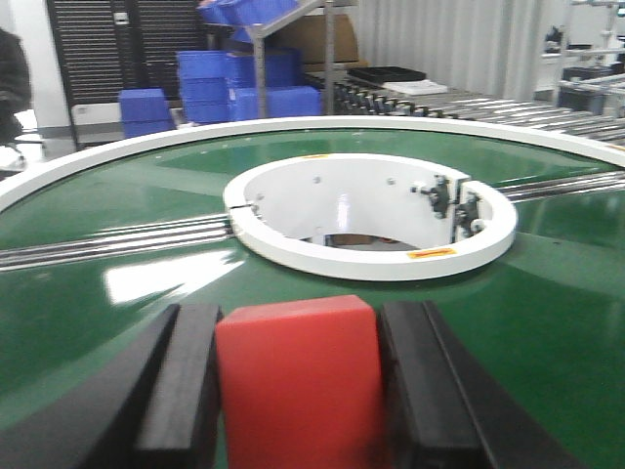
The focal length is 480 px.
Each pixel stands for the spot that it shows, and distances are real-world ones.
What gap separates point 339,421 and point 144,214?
1.019m

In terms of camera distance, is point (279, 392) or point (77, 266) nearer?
point (279, 392)

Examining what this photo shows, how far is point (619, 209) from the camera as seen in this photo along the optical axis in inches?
40.84

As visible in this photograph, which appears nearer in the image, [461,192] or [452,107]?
[461,192]

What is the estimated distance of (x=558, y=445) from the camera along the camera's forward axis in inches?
2.93

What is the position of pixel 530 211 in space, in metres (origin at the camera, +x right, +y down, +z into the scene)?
(0.490, -0.006, 1.036)

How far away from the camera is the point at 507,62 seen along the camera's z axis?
2.673m

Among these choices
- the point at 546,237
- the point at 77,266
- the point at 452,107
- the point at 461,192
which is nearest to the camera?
the point at 77,266

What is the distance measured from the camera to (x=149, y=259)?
861mm

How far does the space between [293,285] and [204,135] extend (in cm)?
104.8

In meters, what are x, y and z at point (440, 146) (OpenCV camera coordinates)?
(0.450, -0.220, 1.559)

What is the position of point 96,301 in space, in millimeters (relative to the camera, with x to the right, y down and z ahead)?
(-311, 132, 735)

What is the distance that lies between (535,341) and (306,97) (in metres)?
2.208

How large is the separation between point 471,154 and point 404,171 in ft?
1.041

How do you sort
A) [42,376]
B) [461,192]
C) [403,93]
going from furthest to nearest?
[403,93] > [461,192] > [42,376]

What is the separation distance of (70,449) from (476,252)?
78.2 centimetres

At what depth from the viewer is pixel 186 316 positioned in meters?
0.110

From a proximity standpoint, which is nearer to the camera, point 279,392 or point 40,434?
point 40,434

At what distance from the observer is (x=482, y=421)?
0.077 meters

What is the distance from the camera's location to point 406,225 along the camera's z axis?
4.224 feet

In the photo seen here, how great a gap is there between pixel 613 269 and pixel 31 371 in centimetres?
87.2

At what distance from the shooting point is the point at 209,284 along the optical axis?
774 mm

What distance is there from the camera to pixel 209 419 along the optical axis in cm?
9.1
